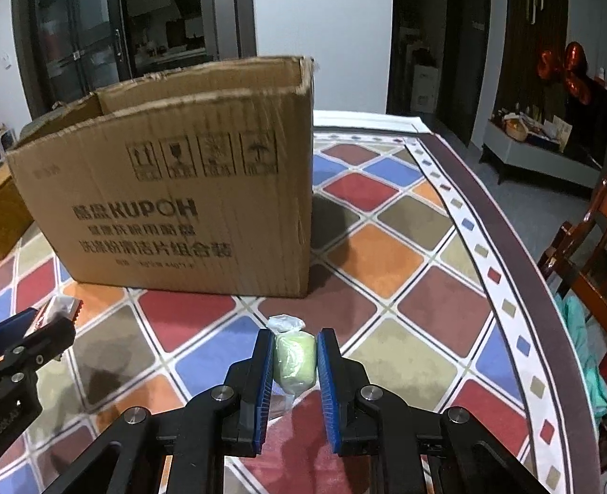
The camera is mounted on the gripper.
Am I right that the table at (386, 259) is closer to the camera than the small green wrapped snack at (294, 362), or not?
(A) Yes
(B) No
B
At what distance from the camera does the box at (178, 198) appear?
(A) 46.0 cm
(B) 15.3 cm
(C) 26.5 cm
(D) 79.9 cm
B
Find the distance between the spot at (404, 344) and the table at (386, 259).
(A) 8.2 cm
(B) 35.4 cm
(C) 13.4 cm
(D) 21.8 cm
A
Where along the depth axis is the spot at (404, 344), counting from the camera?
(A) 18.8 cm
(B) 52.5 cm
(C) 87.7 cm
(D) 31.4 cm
A
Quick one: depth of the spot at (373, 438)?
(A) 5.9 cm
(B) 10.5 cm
A
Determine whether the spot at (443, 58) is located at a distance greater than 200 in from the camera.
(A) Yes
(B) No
B
